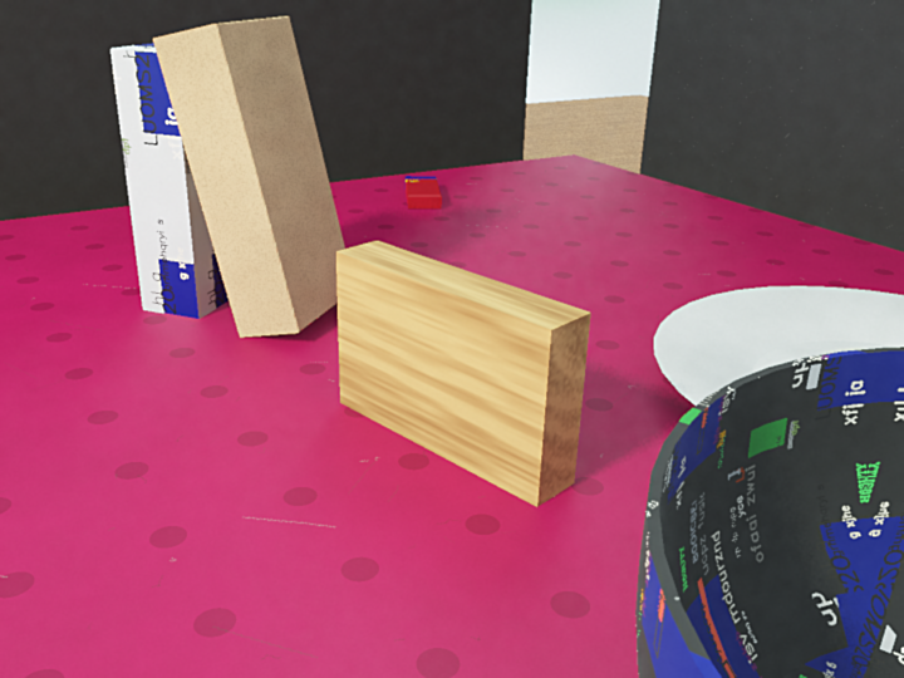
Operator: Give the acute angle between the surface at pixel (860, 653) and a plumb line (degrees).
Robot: 90
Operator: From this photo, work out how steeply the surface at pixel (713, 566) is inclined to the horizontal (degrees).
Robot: 70
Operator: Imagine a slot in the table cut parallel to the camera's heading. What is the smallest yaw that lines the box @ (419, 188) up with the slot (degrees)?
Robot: 5
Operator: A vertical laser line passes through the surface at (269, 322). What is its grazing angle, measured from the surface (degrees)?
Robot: 0
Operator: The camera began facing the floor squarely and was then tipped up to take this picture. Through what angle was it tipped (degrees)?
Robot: 66
